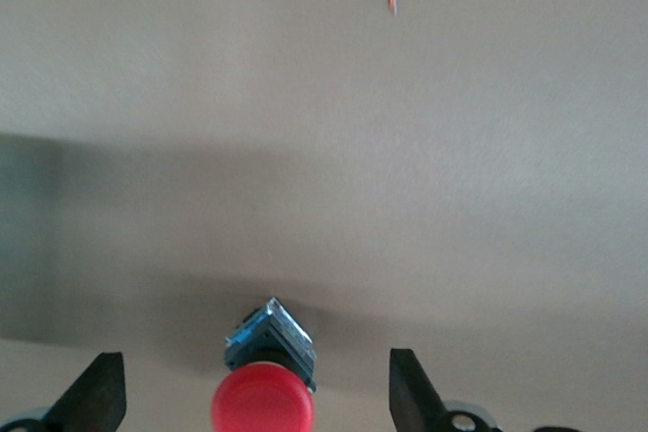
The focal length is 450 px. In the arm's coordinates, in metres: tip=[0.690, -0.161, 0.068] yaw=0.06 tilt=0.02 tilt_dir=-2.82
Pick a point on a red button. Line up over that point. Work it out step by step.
Red button: at (262, 406)
Going straight down, the gripper lands at: (272, 291)
Gap right in the picture ≈ 0.001 m
Gap up in the picture ≈ -0.019 m
Picture right, in the arm's axes = (cos(yaw), sin(yaw)) = (cos(0.06), sin(0.06)) = (0.998, 0.060)
Picture up, in the arm's axes = (-sin(yaw), cos(yaw)) = (-0.060, 0.998)
Move = gap right × picture right + gap up × picture up = 0.001 × (0.998, 0.060) + (-0.019) × (-0.060, 0.998) = (0.002, -0.019) m
New position = tip + move = (0.690, -0.161) + (0.002, -0.019) = (0.692, -0.180) m
Length of the move = √(0.002² + (-0.019)²) = 0.019 m
Lined up before the move (within 0.02 m)? 0.019 < 0.02, so yes
